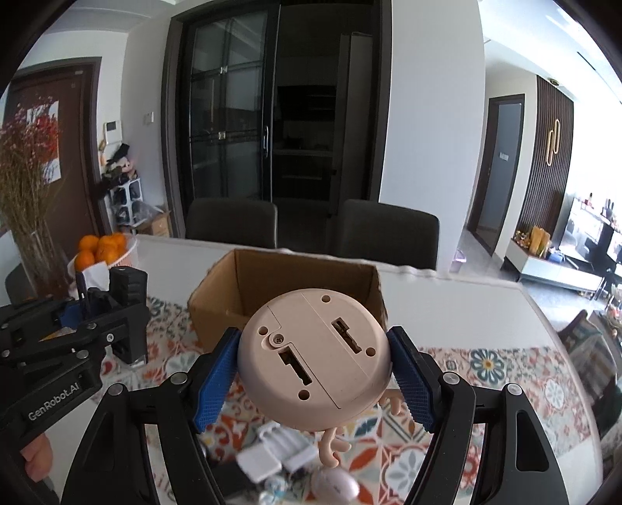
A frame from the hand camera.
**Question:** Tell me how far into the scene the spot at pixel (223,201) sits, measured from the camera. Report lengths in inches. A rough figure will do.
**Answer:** Somewhere near 30 in.

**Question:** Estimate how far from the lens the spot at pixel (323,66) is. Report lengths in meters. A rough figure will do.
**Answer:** Roughly 1.53 m from the viewpoint.

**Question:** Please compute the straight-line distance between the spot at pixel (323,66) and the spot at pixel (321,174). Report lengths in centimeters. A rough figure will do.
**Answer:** About 171 cm, straight-line.

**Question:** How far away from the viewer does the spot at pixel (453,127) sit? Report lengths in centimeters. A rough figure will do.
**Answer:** 105 cm from the camera.

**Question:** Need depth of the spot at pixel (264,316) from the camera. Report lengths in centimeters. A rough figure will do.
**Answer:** About 11 cm from the camera.

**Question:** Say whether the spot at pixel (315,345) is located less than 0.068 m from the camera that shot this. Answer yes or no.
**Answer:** No.

